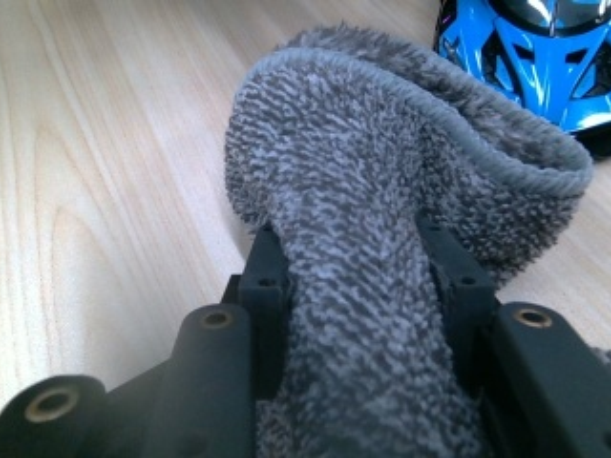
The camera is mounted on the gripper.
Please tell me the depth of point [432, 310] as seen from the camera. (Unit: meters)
0.071
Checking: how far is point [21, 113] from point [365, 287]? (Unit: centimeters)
16.3
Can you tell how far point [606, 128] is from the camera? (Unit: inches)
4.5
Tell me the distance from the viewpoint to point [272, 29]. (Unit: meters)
0.169
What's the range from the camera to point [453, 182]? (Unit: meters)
0.088
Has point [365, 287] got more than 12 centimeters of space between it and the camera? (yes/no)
no
